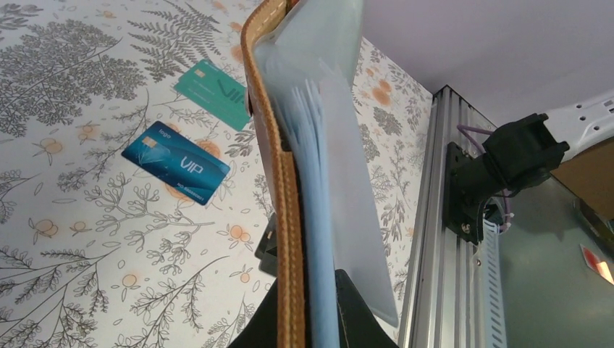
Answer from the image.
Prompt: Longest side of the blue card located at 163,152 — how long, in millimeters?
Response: 85 mm or so.

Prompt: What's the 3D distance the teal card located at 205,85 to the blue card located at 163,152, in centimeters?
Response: approx 10.9 cm

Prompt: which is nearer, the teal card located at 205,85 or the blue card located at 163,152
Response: The blue card is closer to the camera.

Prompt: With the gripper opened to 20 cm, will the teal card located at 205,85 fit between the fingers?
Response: Yes.

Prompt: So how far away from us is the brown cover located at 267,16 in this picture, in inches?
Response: The camera is 3.9 in from the brown cover located at 267,16.

